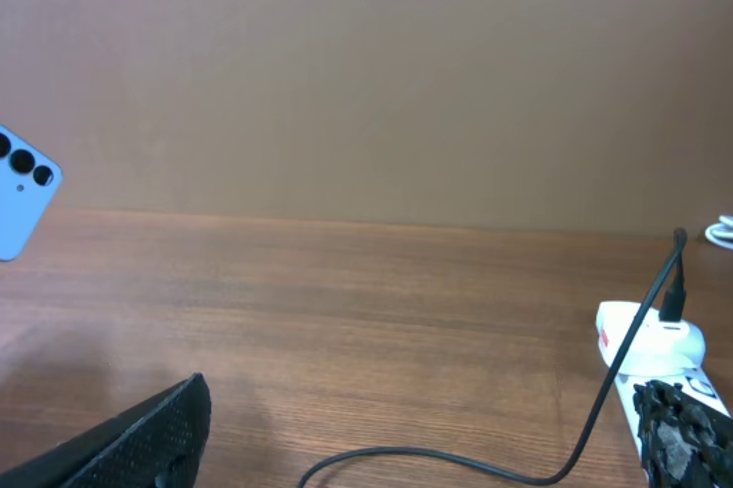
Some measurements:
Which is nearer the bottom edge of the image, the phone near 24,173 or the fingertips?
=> The fingertips.
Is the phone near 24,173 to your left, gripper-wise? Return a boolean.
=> True
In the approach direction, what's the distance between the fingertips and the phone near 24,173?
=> 7.4 in.
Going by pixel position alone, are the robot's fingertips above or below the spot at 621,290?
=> Below.
